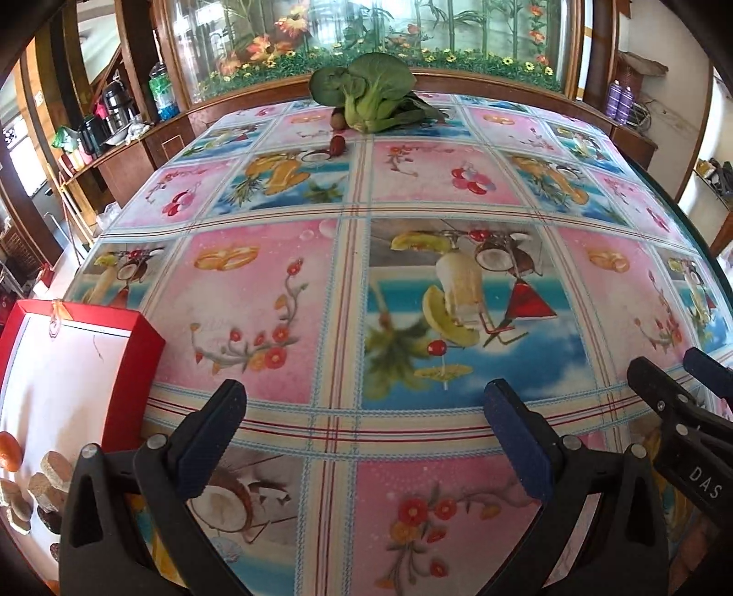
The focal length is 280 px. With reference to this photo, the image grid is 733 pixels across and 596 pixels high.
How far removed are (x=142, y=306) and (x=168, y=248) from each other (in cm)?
6.0

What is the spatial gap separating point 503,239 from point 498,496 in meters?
0.15

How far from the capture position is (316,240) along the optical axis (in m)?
0.18

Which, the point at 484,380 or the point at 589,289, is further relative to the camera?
the point at 589,289

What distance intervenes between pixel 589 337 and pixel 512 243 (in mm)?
81

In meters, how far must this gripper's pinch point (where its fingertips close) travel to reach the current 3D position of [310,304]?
0.05

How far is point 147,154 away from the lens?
0.87 metres

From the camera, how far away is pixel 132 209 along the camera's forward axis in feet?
0.78

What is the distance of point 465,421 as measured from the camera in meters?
0.11

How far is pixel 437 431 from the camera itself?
106 mm

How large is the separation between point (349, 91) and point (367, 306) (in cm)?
26.8

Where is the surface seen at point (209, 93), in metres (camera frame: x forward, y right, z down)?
(0.871, -0.700, -0.949)

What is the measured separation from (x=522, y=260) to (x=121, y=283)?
311 mm

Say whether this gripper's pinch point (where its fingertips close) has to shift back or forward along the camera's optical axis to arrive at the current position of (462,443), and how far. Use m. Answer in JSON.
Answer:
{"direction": "back", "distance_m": 0.028}

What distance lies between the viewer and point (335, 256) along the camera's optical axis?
17.0 centimetres

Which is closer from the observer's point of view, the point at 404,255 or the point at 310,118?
the point at 404,255

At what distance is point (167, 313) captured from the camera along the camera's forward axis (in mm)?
154

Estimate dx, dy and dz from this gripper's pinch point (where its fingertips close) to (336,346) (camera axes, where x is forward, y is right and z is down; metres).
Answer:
(0.004, -0.013, -0.014)

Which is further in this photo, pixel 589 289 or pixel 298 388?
pixel 589 289

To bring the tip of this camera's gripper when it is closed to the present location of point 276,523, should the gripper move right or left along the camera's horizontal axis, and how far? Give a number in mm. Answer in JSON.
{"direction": "left", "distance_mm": 35}

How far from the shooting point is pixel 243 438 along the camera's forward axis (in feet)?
0.35

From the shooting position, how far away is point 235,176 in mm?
256

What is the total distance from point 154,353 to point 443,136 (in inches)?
13.74

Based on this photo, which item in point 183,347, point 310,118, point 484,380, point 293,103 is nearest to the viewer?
point 484,380

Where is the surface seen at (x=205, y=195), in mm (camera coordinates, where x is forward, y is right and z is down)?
(238, -160, -108)

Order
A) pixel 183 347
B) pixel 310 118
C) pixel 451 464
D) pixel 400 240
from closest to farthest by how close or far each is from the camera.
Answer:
pixel 451 464 → pixel 183 347 → pixel 400 240 → pixel 310 118

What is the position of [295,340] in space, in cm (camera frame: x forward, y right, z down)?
(13.8, -3.4, 1.9)
